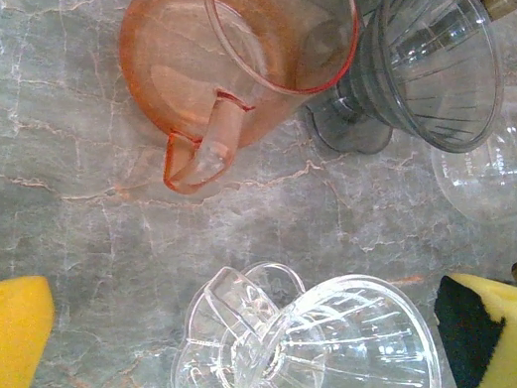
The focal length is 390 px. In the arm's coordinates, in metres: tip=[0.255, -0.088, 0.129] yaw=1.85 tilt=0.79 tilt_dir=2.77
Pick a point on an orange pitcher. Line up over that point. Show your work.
Orange pitcher: at (222, 60)
Going straight down, the gripper lands at: (121, 251)
Offset right in the picture ≈ 0.017 m
Offset up in the picture ≈ 0.076 m
Picture right, in the arm's axes = (cos(yaw), sin(yaw)) = (cos(1.85), sin(1.85)) = (-0.276, 0.961)
Picture up, in the arm's axes = (-sin(yaw), cos(yaw)) = (-0.961, -0.276)
Move = offset right × picture right + offset up × picture up = 0.017 × (-0.276, 0.961) + 0.076 × (-0.961, -0.276) = (-0.078, -0.005) m
Target = tip + move = (0.255, -0.088) + (-0.078, -0.005) = (0.177, -0.093) m
Distance to move = √((-0.078)² + (-0.005)²) = 0.078 m
Lined up before the move (within 0.02 m)? 0.078 ≥ 0.02, so no
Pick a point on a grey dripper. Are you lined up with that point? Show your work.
Grey dripper: at (431, 56)
Going straight down, the gripper lands at: (121, 251)
Offset right in the picture ≈ 0.181 m
Offset up in the picture ≈ 0.118 m
Picture right, in the arm's axes = (cos(yaw), sin(yaw)) = (cos(1.85), sin(1.85)) = (-0.276, 0.961)
Picture up, in the arm's axes = (-sin(yaw), cos(yaw)) = (-0.961, -0.276)
Move = offset right × picture right + offset up × picture up = 0.181 × (-0.276, 0.961) + 0.118 × (-0.961, -0.276) = (-0.163, 0.141) m
Target = tip + move = (0.255, -0.088) + (-0.163, 0.141) = (0.092, 0.053) m
Distance to move = √((-0.163)² + 0.141²) = 0.216 m
Lined up (within 0.02 m)? 0.216 ≥ 0.02, so no
